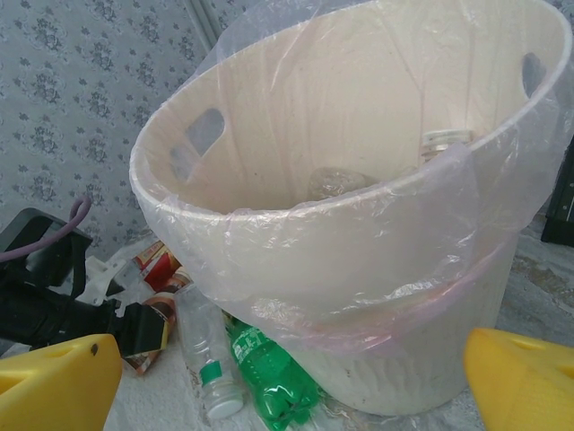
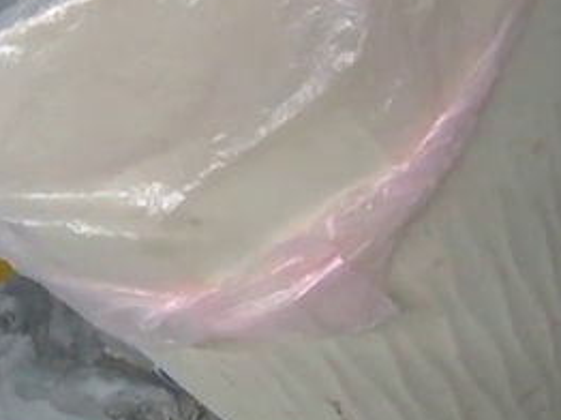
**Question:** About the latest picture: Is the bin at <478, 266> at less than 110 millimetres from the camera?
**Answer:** no

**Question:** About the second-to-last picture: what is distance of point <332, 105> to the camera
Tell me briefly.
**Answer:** 364 millimetres or so.

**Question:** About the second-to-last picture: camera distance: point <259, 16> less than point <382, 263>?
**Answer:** no

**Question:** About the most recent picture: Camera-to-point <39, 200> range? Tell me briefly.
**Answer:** Depth: 213 millimetres.

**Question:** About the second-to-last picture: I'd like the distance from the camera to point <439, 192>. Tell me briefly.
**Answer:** That's 122 millimetres.

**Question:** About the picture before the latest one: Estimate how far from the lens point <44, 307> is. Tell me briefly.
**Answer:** About 345 millimetres.

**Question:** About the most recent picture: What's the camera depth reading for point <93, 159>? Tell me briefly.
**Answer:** I'd say 200 millimetres.

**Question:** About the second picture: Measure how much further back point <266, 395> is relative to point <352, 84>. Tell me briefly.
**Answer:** That's about 103 millimetres.

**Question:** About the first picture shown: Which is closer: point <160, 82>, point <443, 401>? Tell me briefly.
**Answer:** Looks like point <443, 401>.

